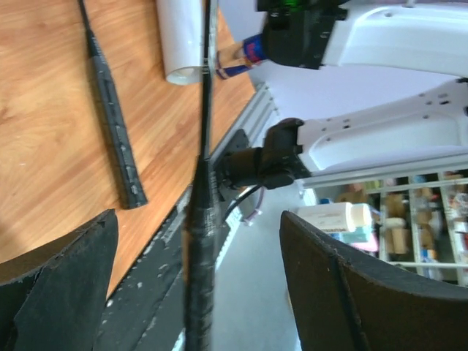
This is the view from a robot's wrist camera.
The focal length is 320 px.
Along the approach vector, what's the offset from the TCP to the white tube near [181, 20]?
Answer: I'd say 363 millimeters.
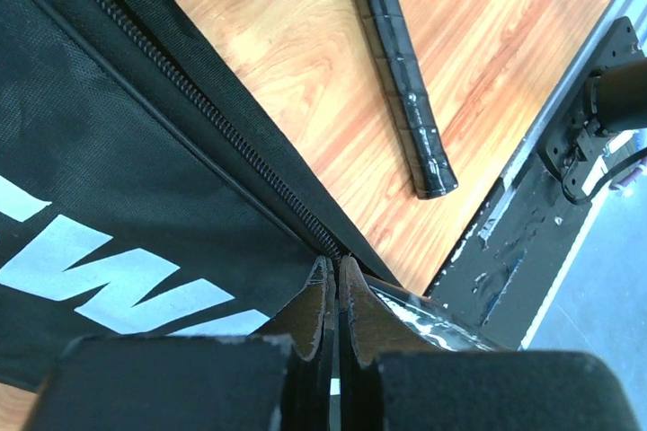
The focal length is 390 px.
Along the approach vector, what's the offset from the TCP to the black racket handle near [385, 26]?
Answer: I'd say 165 millimeters.
